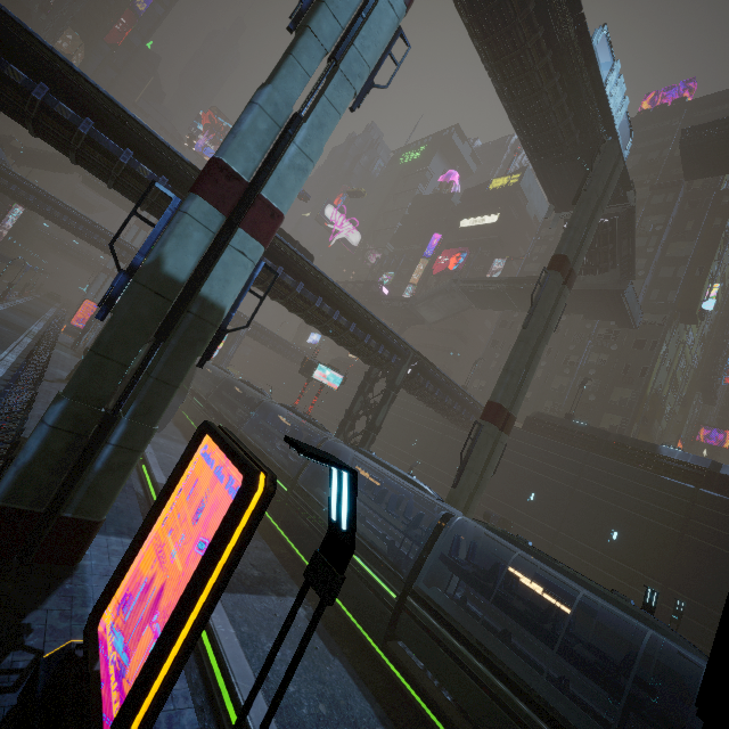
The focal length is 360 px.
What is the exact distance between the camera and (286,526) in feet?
58.7

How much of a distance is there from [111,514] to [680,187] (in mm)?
58061

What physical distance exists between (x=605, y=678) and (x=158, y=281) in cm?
1389

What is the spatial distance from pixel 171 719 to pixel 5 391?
13.2m

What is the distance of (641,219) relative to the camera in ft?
139

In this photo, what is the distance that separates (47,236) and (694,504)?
10130cm

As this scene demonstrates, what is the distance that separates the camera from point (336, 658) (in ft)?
39.6

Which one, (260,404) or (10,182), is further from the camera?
(10,182)

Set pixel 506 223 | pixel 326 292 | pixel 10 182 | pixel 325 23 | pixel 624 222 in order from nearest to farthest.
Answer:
pixel 325 23
pixel 326 292
pixel 624 222
pixel 10 182
pixel 506 223

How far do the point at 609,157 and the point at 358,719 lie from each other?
28051 mm

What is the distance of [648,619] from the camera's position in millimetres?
8992

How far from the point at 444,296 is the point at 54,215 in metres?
42.1

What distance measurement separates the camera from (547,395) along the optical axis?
4181cm

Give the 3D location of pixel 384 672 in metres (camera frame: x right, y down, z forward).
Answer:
(0.69, 10.65, 12.59)

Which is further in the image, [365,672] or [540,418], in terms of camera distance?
[540,418]

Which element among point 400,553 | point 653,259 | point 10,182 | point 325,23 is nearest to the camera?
point 325,23

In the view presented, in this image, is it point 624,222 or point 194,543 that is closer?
point 194,543

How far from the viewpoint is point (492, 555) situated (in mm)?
26797

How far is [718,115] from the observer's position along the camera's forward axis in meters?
43.5

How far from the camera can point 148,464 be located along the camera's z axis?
1816cm

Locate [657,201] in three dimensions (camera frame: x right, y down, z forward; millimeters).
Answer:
(33948, -18918, 42188)

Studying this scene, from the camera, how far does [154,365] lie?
9016 millimetres

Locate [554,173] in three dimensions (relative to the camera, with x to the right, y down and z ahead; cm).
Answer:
(1417, -1426, 2723)
